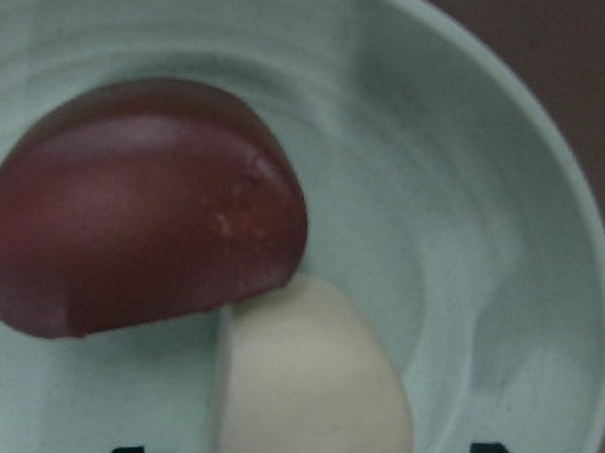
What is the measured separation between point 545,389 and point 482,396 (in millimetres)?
16

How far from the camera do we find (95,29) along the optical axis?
0.423ft

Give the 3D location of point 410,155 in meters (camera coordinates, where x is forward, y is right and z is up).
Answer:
(0.149, 0.024, 0.016)

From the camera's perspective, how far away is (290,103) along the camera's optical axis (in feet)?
0.475

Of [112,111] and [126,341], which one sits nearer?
[112,111]

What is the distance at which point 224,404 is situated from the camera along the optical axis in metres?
0.131

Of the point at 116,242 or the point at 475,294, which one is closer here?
the point at 116,242

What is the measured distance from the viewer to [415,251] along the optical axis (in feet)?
0.528

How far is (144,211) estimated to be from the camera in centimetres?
11.0

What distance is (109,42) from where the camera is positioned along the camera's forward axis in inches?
5.21

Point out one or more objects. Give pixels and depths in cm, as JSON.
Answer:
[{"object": "cream bun", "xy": [313, 432], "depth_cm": 13.1}, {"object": "plate", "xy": [479, 175], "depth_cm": 14.7}]

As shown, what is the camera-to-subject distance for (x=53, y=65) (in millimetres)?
133

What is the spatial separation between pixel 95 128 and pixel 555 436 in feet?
0.421

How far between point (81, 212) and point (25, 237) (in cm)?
1.1

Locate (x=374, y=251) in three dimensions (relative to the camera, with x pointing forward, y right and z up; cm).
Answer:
(16.0, 1.7, -0.6)

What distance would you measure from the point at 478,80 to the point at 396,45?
0.056ft

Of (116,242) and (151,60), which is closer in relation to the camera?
(116,242)

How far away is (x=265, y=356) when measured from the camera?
0.128m
